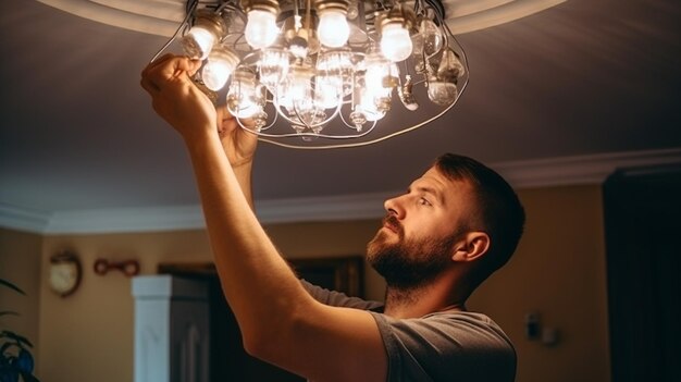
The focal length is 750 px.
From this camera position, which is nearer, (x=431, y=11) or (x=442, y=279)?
(x=442, y=279)

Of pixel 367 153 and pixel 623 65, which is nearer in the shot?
pixel 623 65

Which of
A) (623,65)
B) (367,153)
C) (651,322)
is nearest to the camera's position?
(623,65)

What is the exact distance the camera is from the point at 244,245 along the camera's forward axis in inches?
35.6

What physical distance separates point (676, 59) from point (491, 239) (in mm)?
1177

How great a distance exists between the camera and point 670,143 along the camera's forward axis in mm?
3168

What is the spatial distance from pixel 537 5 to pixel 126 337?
3723 millimetres

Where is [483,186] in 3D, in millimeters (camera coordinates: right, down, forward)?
(246, -7, 1279)

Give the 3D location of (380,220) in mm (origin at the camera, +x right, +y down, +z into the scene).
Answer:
(230, 170, 4309)

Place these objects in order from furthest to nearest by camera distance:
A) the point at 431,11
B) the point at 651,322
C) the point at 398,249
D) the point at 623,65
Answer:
the point at 651,322 > the point at 623,65 > the point at 431,11 > the point at 398,249

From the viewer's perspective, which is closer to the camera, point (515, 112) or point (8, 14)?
point (8, 14)

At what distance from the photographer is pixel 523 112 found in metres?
2.62

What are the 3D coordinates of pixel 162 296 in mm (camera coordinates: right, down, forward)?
(-1023, 607, 4285)

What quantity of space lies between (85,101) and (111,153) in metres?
0.76

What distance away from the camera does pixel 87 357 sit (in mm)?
4773

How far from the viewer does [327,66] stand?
1226 millimetres

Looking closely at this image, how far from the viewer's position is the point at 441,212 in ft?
4.15

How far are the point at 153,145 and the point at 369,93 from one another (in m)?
1.91

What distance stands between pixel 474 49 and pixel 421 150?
124cm

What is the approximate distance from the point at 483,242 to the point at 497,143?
6.26 feet

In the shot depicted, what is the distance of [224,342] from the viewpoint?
4965 mm

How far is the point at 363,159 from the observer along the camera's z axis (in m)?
3.33

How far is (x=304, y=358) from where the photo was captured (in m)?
0.91
